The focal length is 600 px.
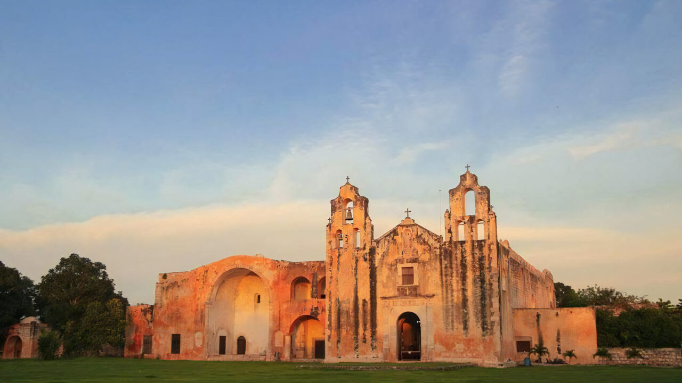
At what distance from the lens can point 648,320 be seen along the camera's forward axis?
29.9 metres

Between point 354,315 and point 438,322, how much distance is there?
4203 millimetres

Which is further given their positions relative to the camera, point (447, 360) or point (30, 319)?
point (30, 319)

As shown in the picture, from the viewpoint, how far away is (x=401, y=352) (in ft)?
96.3

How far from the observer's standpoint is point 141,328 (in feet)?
123

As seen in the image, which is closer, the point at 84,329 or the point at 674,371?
the point at 674,371

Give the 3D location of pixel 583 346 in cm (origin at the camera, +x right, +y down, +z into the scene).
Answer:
(1116, 716, 2759)

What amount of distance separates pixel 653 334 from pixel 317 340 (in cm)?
1837

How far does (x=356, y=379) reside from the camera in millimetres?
17875

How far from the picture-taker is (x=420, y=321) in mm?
28656

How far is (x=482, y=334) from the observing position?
89.1ft

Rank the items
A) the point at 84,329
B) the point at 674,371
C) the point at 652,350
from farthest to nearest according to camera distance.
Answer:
1. the point at 84,329
2. the point at 652,350
3. the point at 674,371

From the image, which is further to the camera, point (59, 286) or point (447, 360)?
point (59, 286)

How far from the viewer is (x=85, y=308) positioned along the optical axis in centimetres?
4338

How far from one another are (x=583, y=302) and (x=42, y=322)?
4192 centimetres

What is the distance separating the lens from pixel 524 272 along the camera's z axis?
3372 centimetres

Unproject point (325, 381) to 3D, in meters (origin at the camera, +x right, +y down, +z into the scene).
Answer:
(-0.43, 5.37, 16.94)

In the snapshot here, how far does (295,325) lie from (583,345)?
52.1ft

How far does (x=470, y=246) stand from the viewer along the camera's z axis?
2836cm

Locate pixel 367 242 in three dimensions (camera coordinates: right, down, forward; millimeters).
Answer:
(1370, 2591, 30484)

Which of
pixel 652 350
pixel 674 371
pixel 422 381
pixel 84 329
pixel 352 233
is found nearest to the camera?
pixel 422 381

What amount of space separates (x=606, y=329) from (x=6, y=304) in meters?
36.6

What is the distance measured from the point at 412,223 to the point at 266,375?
41.7ft
